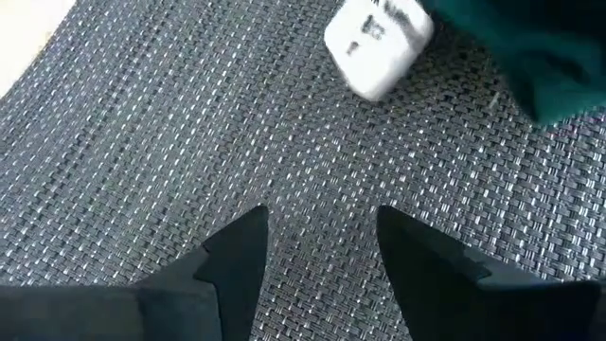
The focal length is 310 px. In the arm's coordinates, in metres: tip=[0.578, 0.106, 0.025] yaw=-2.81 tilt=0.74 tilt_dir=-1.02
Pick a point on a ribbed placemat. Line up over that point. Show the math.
Ribbed placemat: pixel (188, 133)
Where the gripper would land: (336, 230)
Offset right in the image ≈ -0.068 m
Offset up in the image ≈ 0.047 m
Image right, in the arm's axes = (cos(yaw), sin(yaw)) = (cos(-2.81), sin(-2.81)) = (-0.946, -0.326)
Image up, in the arm's axes = (-sin(yaw), cos(yaw)) = (0.326, -0.946)
Move = offset right × image right + offset up × image up = -0.068 × (-0.946, -0.326) + 0.047 × (0.326, -0.946) = (0.080, -0.022) m
Target = tip + move = (0.578, 0.106) + (0.080, -0.022) = (0.658, 0.084) m
Distance to move = √(0.080² + (-0.022)²) = 0.083 m
Already lined up (within 0.02 m)? 0.083 ≥ 0.02, so no
